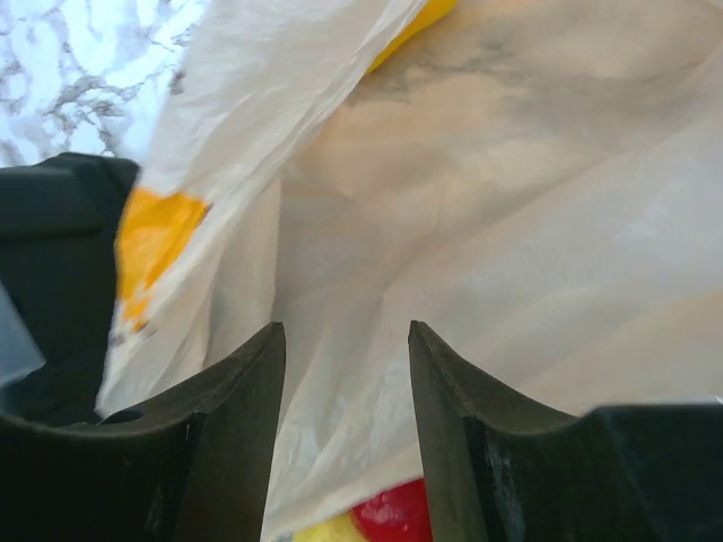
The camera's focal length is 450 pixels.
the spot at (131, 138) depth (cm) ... 42.6
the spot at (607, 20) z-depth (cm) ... 25.0
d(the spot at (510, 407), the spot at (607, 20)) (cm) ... 26.5
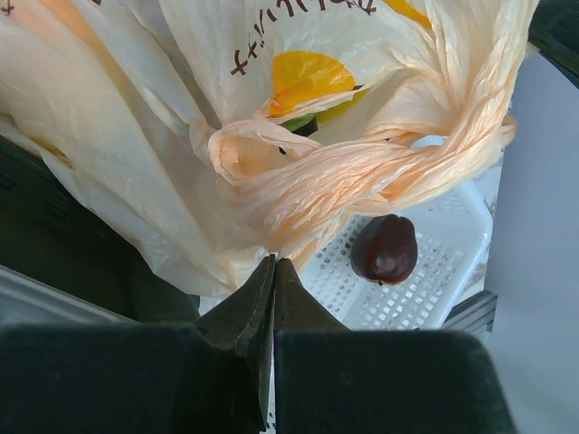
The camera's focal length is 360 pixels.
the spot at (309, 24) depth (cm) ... 14.5
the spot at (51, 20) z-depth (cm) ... 16.4
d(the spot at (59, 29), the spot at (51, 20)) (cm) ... 0.5
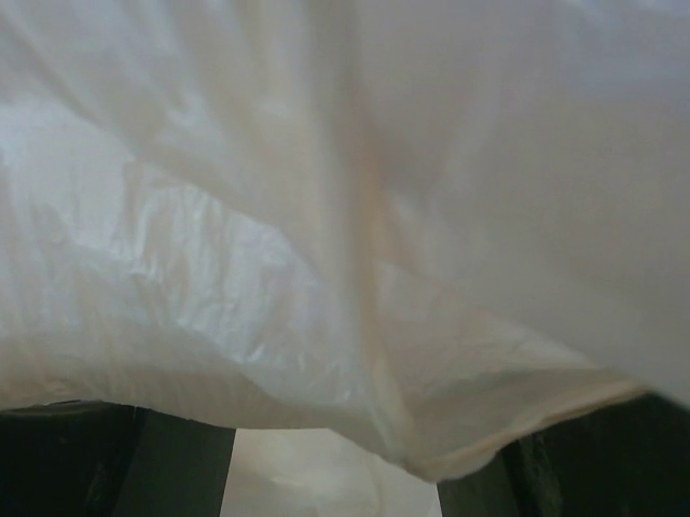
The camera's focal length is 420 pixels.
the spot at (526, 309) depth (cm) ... 17.4
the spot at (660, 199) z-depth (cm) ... 16.3
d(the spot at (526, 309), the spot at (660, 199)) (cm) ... 6.6
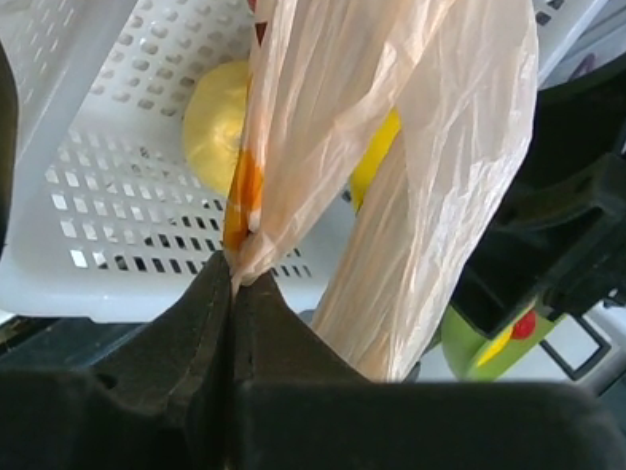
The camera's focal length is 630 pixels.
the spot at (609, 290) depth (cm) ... 24.2
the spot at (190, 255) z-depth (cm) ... 29.4
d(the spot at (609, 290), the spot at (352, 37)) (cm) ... 15.9
